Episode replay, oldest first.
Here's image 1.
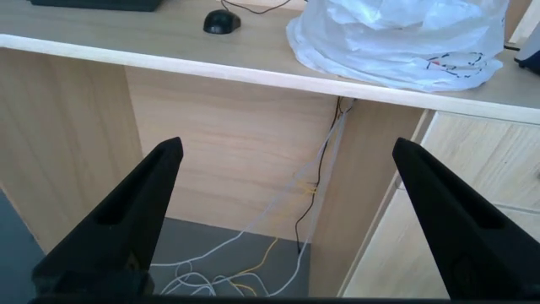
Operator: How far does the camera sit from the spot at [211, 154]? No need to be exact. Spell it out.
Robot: one hundred two centimetres
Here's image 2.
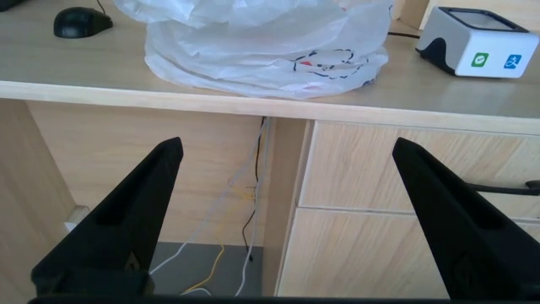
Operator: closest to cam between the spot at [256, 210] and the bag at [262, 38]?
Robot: the bag at [262, 38]
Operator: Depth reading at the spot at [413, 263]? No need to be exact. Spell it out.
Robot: forty-five centimetres
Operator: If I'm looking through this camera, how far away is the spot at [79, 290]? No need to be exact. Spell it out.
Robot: six centimetres
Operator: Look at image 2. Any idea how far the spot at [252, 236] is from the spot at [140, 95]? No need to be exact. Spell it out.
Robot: ninety-one centimetres
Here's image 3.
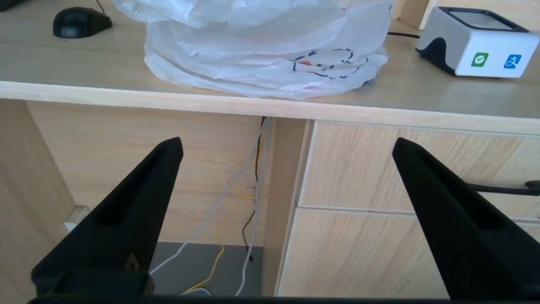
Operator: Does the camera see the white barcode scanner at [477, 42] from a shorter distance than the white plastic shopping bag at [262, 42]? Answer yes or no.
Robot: no
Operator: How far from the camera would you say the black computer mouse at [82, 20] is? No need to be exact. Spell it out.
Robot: thirty-eight centimetres
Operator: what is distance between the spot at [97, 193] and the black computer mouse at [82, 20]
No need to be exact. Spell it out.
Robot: eighty-one centimetres
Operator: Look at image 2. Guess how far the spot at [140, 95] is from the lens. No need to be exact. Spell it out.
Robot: twenty-seven centimetres
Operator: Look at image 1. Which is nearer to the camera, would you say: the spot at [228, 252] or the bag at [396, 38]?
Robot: the bag at [396, 38]
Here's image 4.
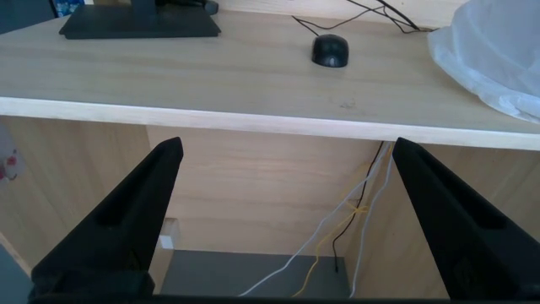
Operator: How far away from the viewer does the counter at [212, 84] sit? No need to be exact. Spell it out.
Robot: thirty centimetres
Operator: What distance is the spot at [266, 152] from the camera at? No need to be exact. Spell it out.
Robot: eighty-four centimetres
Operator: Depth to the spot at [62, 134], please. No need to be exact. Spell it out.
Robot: forty-six centimetres
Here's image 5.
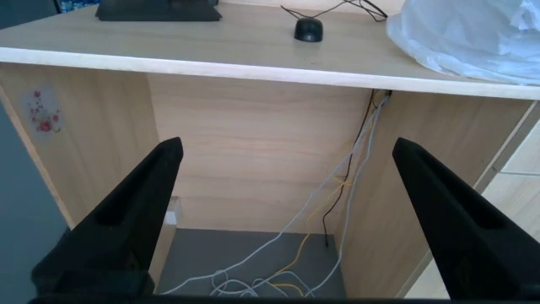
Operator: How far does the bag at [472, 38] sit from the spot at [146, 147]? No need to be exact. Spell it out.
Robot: eighty-one centimetres
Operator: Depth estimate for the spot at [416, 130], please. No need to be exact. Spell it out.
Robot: sixty-six centimetres
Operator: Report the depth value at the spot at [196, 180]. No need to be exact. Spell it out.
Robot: one hundred seven centimetres
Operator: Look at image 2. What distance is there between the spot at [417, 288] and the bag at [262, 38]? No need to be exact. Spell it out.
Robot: fifty-two centimetres
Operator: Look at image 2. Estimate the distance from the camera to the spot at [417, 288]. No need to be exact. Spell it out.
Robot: fifty centimetres
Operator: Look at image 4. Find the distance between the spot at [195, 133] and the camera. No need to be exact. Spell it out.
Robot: seventy-nine centimetres
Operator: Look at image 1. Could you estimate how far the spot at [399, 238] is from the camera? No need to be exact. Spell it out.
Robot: forty-seven centimetres
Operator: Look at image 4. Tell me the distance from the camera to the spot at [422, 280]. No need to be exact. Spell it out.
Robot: sixty-five centimetres
